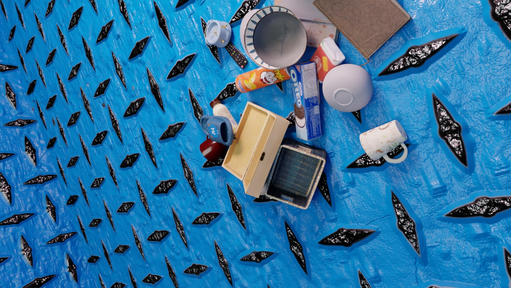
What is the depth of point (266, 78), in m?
1.140
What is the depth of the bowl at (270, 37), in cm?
107.7
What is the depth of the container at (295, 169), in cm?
113.2
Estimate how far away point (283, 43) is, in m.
0.983
